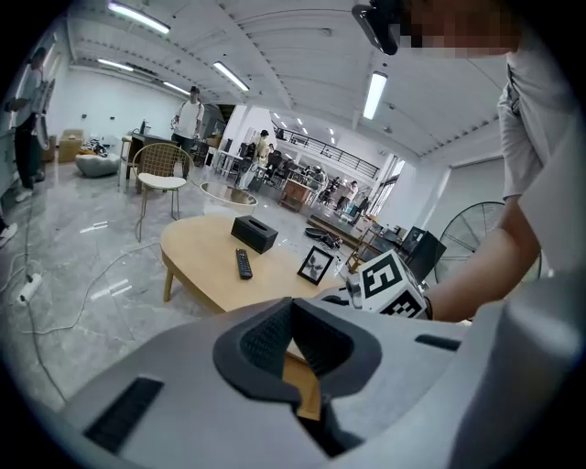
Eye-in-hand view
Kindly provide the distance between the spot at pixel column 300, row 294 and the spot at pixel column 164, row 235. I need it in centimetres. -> ~61.4 centimetres
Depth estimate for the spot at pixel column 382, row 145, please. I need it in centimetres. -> ~273.8 centimetres
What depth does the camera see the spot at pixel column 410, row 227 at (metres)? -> ~2.208 metres
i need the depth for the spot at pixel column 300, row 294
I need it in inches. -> ~20.8 inches
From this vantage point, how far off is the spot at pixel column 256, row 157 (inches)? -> ~128.7 inches
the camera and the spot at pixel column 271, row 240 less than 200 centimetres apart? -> yep
